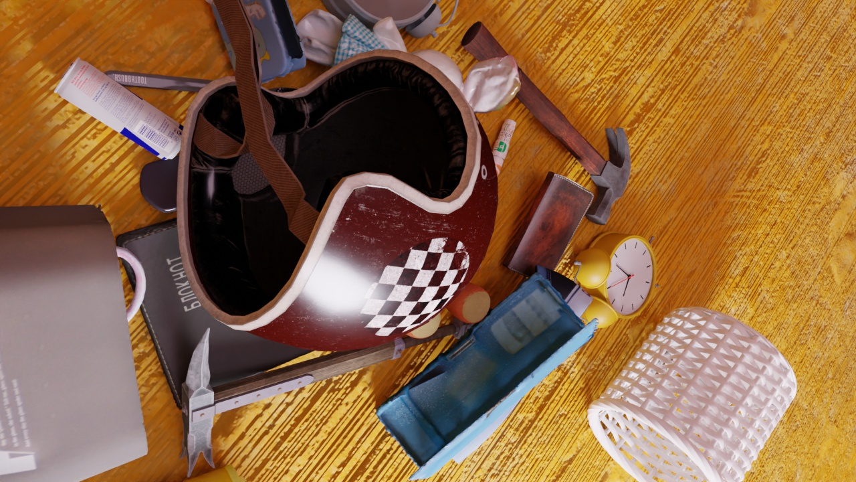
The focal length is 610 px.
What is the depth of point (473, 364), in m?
0.56
